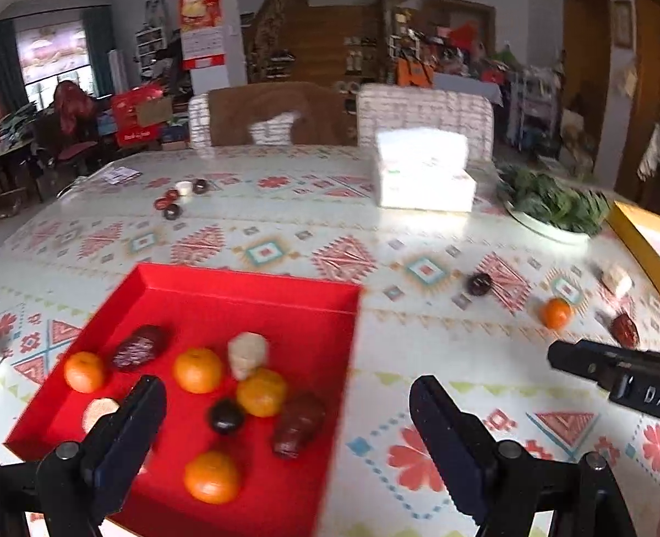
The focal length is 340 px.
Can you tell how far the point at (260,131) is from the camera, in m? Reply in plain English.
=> The point at (260,131) appears at a camera distance of 0.917 m.
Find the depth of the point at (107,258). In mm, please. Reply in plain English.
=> In camera coordinates, the point at (107,258) has a depth of 392 mm.
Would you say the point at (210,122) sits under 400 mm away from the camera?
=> No
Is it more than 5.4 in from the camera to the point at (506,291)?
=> Yes
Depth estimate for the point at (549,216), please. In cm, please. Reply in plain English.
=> The point at (549,216) is at a depth of 42.7 cm.
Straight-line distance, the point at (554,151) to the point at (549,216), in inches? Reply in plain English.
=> Straight-line distance, the point at (554,151) to the point at (549,216): 144.6 in.
